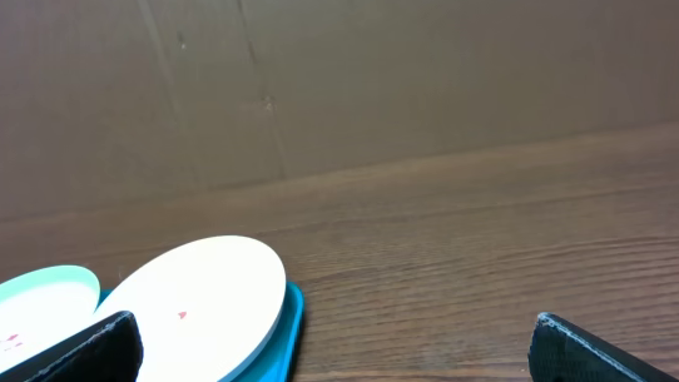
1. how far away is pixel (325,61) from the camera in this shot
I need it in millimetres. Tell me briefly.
The camera is separated from pixel (325,61) by 560 millimetres.
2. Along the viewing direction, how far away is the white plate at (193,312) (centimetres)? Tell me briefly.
The white plate at (193,312) sits 37.1 centimetres from the camera.
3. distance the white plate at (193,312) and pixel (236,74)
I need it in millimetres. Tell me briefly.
The estimated distance from pixel (236,74) to the white plate at (193,312) is 353 millimetres.
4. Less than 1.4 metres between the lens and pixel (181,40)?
yep
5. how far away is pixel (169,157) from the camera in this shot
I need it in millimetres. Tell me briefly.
The camera sees pixel (169,157) at a depth of 654 millimetres.
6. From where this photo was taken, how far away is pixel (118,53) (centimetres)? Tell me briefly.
Looking through the camera, pixel (118,53) is about 59.3 centimetres away.
